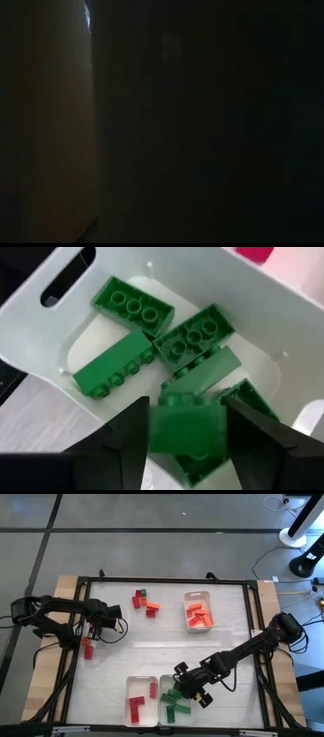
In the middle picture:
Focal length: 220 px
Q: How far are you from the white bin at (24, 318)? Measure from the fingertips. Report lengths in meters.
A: 0.119m
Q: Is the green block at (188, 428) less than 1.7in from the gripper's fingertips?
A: yes
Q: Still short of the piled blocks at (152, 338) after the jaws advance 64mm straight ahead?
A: yes
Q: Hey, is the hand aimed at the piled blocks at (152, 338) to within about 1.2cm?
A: no
